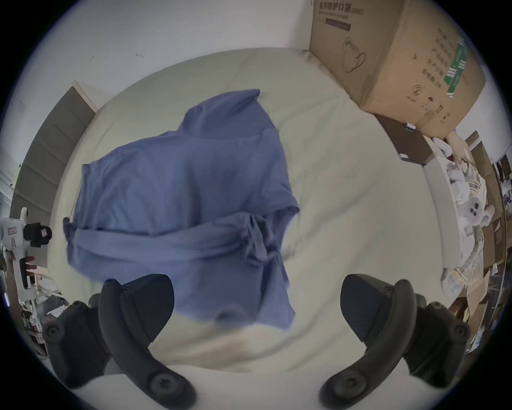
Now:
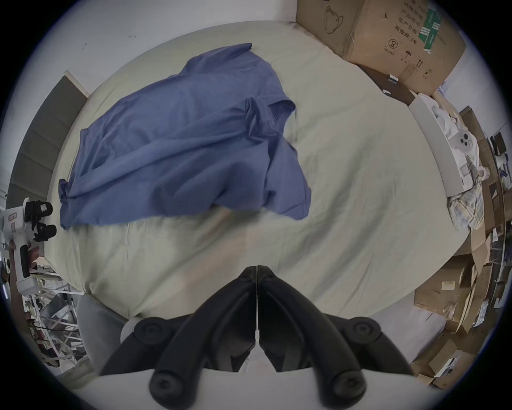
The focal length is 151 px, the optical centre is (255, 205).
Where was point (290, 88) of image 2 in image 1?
[297, 173]
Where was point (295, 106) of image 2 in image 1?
[299, 208]
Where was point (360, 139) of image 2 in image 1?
[362, 242]
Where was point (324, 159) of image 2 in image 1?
[317, 274]
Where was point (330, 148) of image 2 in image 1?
[326, 261]
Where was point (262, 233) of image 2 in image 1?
[250, 334]
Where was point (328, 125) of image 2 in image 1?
[331, 229]
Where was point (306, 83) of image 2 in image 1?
[317, 162]
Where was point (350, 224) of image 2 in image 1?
[327, 329]
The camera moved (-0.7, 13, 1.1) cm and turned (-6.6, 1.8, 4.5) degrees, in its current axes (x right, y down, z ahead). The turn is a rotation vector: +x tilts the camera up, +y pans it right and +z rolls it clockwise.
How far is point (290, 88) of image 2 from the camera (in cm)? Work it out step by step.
Same point in image 1: (297, 173)
Lens distortion: too large to triangulate
Depth by eye ≈ 21.9 cm
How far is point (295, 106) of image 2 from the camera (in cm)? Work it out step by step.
Same point in image 1: (299, 208)
Lens distortion: too large to triangulate
Depth by eye ≈ 20.1 cm
